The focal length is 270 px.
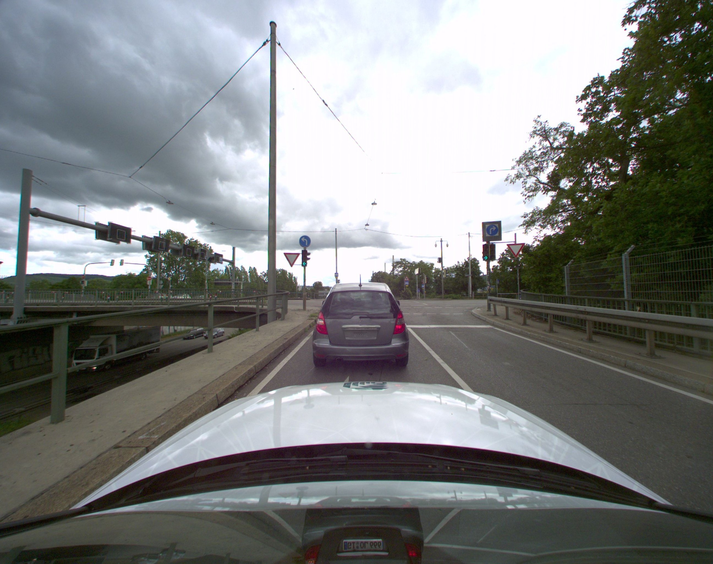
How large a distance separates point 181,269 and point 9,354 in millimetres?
51344

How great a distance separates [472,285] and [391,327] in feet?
155

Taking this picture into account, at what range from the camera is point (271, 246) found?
10210mm

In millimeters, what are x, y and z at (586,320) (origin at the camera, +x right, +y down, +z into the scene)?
(5398, 946, 6386)

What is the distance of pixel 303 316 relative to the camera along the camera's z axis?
11.2 meters

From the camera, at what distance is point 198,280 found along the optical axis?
247 ft

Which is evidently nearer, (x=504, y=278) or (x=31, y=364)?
(x=31, y=364)

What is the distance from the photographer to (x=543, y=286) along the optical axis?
13018 millimetres

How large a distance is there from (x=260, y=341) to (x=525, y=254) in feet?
50.5

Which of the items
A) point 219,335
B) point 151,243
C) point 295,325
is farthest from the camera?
point 219,335

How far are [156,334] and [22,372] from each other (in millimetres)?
10727

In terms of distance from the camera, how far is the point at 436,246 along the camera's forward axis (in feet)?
91.3

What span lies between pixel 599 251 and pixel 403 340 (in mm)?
11521

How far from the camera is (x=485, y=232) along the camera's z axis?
13.8 meters

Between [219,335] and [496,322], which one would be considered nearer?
[496,322]

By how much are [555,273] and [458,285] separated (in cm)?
3964

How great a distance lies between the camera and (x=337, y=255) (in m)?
45.2

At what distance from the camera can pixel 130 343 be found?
28.6m

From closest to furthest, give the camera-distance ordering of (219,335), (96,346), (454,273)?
(96,346)
(219,335)
(454,273)

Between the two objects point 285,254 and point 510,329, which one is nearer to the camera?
point 510,329

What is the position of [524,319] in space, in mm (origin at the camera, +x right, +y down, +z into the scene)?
(6177, 1449, 10121)

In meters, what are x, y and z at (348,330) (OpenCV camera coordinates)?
(-0.22, 0.85, 4.58)

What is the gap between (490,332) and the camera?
836cm
